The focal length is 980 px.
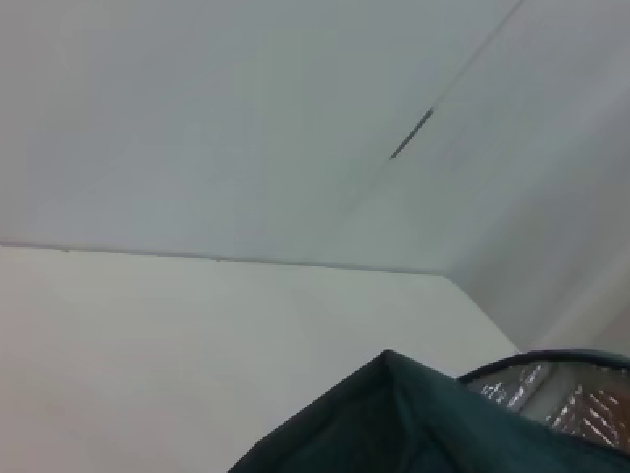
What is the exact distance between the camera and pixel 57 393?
40.6 cm

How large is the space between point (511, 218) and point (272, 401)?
45.2 cm

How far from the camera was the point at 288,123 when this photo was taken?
0.55m

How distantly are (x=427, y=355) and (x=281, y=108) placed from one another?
0.27 metres

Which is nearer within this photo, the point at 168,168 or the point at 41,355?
the point at 41,355

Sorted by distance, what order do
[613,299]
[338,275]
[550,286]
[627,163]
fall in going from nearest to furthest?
[338,275], [627,163], [550,286], [613,299]

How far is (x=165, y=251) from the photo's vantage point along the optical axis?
561 millimetres

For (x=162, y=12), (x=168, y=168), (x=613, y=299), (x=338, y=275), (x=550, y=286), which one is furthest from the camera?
(x=613, y=299)

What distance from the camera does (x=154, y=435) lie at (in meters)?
0.43

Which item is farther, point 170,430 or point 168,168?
point 168,168

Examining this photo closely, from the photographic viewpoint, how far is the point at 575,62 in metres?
0.74

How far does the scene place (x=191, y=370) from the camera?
48.9 centimetres

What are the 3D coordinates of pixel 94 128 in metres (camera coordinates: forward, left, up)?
(0.445, 0.099, 0.049)

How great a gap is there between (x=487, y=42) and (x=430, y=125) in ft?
0.22

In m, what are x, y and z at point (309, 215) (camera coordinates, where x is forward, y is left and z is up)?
(0.643, 0.004, 0.014)

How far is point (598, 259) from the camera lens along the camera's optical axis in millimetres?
1251

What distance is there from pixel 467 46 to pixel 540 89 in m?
0.14

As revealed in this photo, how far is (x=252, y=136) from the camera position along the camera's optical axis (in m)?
0.53

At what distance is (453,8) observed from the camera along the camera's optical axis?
0.57m

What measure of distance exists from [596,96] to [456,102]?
21.6 cm

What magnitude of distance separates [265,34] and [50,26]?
0.12 metres

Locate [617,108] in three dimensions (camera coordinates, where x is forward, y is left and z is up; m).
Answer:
(0.879, -0.271, 0.115)

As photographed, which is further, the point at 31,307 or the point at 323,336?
the point at 323,336
